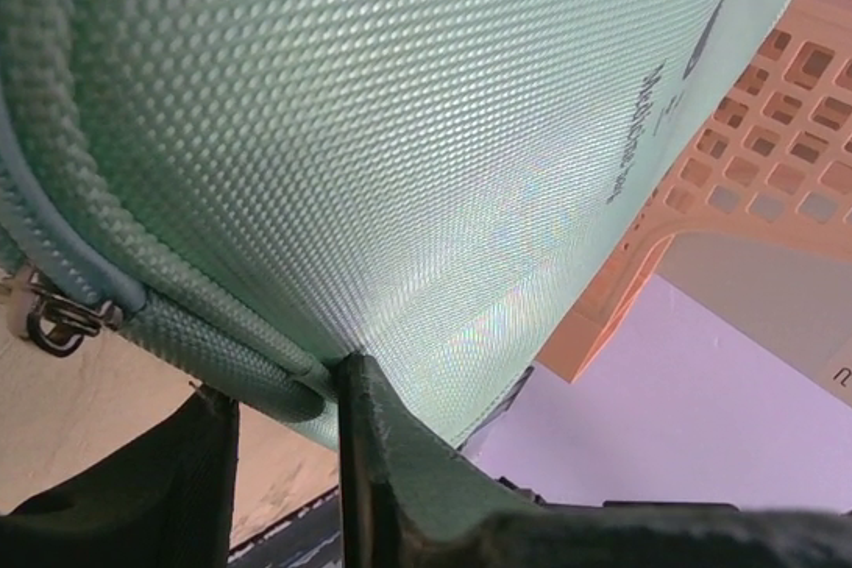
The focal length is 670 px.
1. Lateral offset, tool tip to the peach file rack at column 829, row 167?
I'd say 26.2 centimetres to the right.
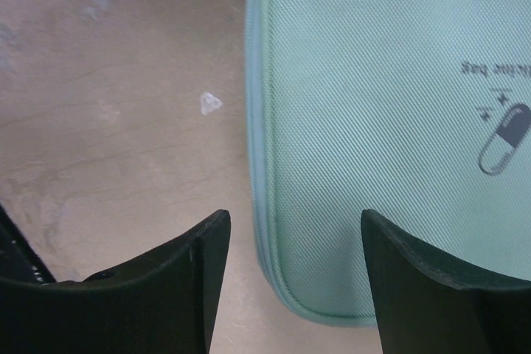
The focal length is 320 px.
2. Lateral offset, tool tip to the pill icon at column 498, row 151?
I'd say 10.5 centimetres to the right.
